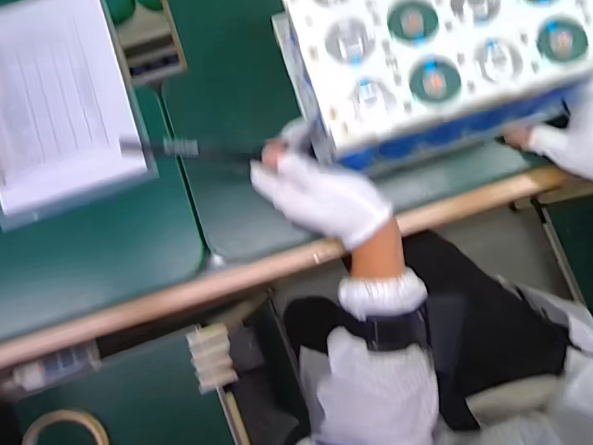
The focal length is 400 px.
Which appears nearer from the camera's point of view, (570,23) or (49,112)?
(570,23)

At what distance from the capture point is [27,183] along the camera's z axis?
0.416 meters

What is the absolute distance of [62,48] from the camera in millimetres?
423

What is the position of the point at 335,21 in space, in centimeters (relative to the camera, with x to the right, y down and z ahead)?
(2.6, -13.0, 25.7)

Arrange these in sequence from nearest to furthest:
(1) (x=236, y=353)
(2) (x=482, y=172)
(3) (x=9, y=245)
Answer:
(2) (x=482, y=172)
(3) (x=9, y=245)
(1) (x=236, y=353)

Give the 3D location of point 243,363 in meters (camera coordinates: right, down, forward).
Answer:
(-0.133, 0.356, 1.005)

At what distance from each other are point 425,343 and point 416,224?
0.403 feet

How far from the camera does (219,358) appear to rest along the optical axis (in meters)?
0.425

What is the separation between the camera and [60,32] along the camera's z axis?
42.4cm

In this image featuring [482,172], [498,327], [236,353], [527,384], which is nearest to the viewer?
[482,172]

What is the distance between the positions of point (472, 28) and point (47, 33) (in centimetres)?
41.8

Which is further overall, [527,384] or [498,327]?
[498,327]

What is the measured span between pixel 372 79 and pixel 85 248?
691 millimetres

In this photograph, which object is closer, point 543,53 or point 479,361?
point 543,53

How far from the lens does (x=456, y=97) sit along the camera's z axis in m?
0.249

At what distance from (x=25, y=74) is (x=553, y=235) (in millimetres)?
1177

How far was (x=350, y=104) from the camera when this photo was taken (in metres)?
0.252

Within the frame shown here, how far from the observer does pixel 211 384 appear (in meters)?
0.423

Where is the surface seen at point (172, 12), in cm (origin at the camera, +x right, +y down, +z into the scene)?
(-12.9, -21.9, 41.8)

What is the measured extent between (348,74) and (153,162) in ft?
0.759

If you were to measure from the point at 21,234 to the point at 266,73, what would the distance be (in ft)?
1.549

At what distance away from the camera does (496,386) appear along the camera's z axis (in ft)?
1.516

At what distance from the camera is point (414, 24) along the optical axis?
0.838ft
